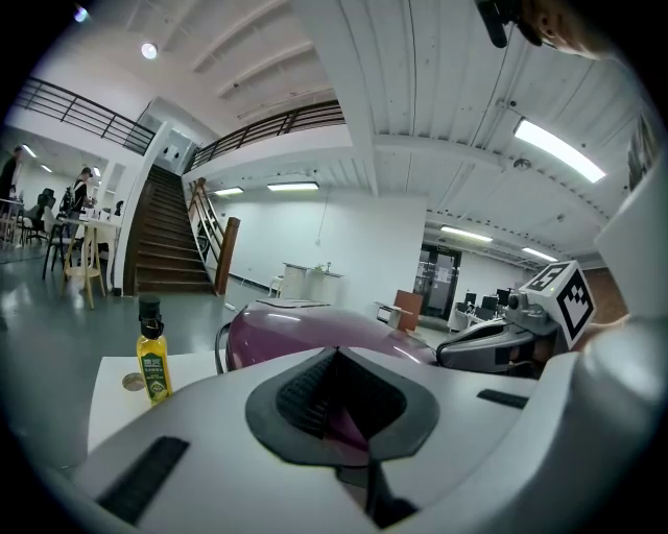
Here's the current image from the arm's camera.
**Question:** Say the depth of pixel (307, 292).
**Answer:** 313.2 cm

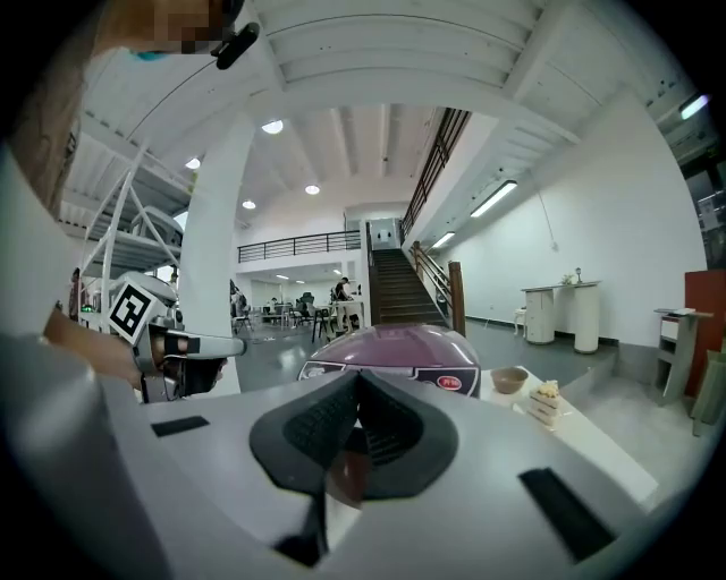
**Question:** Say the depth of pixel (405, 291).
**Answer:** 397.5 cm

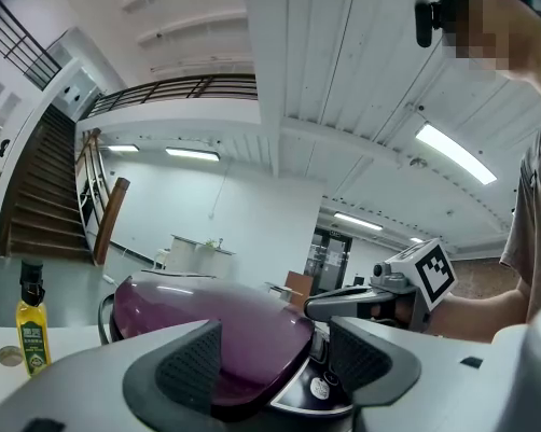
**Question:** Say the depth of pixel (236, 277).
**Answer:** 272.6 cm

